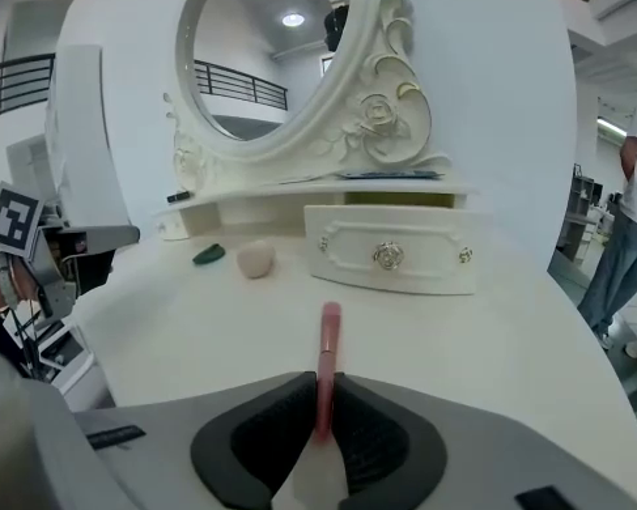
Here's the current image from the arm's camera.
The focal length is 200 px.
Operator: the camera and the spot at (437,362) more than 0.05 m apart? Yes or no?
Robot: Yes
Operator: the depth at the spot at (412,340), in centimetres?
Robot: Roughly 12.1 cm
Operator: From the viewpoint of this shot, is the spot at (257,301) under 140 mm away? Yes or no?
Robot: No
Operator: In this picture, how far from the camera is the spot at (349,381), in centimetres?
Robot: Roughly 8.8 cm
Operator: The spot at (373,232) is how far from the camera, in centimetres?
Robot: Roughly 16.1 cm
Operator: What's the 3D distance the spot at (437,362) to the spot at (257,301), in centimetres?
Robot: Roughly 16.3 cm
